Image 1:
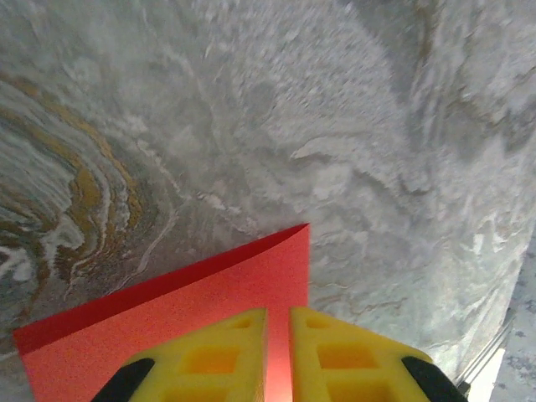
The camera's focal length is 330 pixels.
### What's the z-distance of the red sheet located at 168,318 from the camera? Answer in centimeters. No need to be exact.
roughly 10 cm

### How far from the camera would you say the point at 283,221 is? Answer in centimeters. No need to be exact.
roughly 13 cm

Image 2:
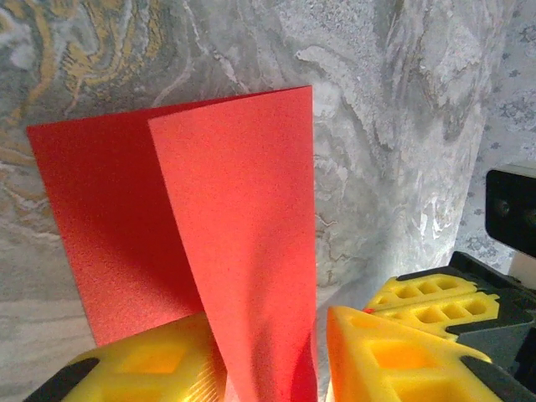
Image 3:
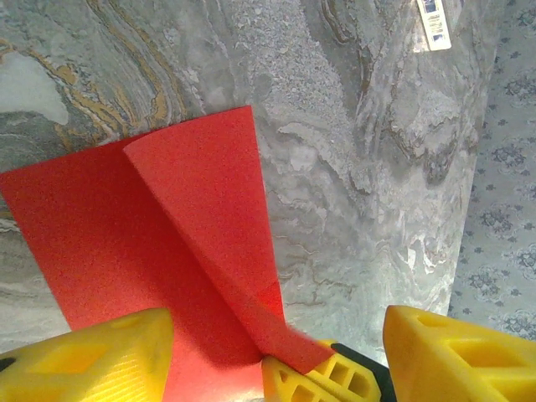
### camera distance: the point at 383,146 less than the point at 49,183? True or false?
false

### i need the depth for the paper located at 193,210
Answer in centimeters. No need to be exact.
roughly 14 cm

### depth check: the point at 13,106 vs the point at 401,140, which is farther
the point at 401,140

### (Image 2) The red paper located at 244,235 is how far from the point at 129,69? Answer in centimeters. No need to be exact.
roughly 5 cm

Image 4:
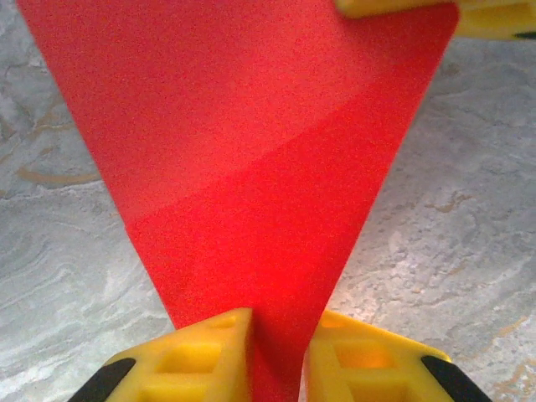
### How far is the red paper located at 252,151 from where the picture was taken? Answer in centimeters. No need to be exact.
roughly 9 cm

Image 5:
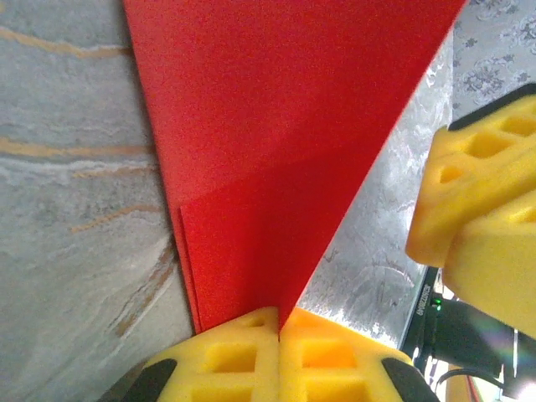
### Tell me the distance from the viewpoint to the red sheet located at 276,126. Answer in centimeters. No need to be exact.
roughly 9 cm

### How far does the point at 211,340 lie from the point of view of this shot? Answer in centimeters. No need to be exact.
roughly 7 cm

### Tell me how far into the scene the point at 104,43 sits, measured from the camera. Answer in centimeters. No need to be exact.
roughly 6 cm

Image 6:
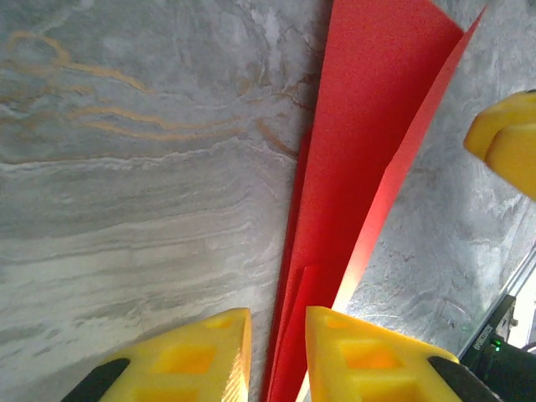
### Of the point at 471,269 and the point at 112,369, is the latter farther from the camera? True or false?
false

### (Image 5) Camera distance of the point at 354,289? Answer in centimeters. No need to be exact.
roughly 17 cm

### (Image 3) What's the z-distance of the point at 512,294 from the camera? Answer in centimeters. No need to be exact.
roughly 56 cm

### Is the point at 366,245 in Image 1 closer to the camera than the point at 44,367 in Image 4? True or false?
false

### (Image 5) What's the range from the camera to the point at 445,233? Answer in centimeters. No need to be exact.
roughly 7 cm

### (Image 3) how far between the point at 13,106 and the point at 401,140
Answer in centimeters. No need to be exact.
roughly 27 cm

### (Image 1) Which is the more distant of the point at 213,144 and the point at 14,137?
the point at 213,144

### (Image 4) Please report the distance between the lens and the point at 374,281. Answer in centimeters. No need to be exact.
roughly 11 cm

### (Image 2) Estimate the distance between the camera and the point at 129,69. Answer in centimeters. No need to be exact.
roughly 8 cm

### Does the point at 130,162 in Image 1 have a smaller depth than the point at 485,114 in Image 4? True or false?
true

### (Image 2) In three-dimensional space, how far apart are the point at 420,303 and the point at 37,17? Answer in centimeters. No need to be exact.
roughly 18 cm

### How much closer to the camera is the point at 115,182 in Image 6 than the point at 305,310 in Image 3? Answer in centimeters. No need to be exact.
14 cm

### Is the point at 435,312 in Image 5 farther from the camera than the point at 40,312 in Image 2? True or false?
true

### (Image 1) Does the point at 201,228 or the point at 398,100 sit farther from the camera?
the point at 398,100

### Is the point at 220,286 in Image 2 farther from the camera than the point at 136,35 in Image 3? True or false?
false

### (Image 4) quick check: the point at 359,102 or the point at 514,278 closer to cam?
the point at 359,102

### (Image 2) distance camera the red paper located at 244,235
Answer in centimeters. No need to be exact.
roughly 7 cm

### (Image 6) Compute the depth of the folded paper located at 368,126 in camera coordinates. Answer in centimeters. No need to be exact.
roughly 13 cm

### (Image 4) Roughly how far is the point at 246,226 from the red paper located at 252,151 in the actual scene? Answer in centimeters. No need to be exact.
roughly 2 cm

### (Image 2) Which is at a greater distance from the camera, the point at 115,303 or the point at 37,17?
the point at 115,303

